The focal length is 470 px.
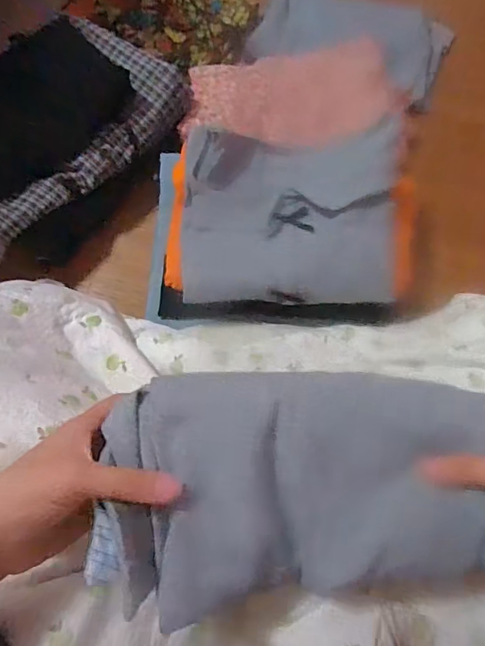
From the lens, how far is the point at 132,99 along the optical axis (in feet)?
2.01

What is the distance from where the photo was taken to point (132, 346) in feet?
1.62

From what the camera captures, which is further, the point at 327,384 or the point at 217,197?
the point at 217,197

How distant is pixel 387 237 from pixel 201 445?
34.1cm

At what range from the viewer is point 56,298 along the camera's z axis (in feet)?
1.62

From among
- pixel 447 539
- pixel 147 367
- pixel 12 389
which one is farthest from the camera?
pixel 147 367

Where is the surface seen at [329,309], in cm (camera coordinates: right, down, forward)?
(10.0, -1.5, 53.6)

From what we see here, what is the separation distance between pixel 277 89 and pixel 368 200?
0.844 feet

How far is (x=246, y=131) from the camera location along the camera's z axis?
2.140ft

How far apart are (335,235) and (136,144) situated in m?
0.29

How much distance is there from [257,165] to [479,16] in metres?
0.59

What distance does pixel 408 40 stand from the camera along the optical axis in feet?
2.49

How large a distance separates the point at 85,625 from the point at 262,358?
0.27m

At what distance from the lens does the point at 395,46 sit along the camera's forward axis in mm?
752

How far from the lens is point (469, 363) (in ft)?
1.37

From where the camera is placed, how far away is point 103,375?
0.47 metres

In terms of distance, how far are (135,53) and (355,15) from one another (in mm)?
387

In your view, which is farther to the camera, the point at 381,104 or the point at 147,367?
the point at 381,104

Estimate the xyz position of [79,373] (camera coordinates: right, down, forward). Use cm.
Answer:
(-15.6, 4.9, 45.9)

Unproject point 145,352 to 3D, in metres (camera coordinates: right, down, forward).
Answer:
(-0.100, 0.031, 0.497)

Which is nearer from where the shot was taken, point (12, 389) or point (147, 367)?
point (12, 389)

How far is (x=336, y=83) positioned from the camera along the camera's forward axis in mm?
674

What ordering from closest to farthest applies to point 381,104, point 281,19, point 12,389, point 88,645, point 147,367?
1. point 88,645
2. point 12,389
3. point 147,367
4. point 381,104
5. point 281,19
